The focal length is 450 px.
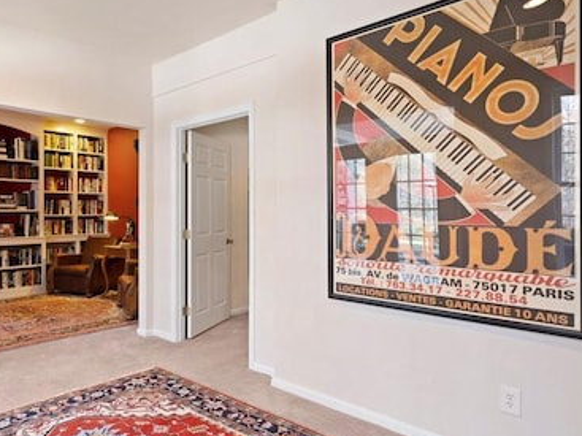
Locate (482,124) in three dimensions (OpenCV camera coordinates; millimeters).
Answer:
(862, -437, 2305)

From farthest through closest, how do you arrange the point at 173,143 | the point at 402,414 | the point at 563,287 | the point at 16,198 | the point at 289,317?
1. the point at 16,198
2. the point at 173,143
3. the point at 289,317
4. the point at 402,414
5. the point at 563,287

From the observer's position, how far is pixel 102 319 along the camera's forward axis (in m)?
4.63

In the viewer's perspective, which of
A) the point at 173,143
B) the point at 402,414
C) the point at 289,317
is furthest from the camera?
the point at 173,143

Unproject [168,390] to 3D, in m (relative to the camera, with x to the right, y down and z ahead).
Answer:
(-0.82, 1.14, 2.90)

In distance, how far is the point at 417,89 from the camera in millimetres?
2491

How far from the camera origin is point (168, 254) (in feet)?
13.7

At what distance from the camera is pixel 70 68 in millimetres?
3522

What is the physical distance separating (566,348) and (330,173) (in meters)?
1.40

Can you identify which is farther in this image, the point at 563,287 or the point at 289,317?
the point at 289,317

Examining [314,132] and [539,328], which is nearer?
[539,328]

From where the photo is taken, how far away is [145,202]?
167 inches

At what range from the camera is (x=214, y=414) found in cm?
260

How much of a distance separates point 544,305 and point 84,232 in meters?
6.21

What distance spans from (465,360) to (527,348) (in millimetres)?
278

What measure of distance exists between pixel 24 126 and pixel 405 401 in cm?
581

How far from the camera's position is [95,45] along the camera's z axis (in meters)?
3.67

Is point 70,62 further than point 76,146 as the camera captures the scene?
No

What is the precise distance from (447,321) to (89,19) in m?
3.10

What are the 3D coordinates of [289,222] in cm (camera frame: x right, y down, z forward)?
(-4, 3, 308)

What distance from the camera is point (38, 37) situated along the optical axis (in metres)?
3.28

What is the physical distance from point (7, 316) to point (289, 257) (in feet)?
11.7

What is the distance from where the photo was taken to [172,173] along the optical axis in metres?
4.12
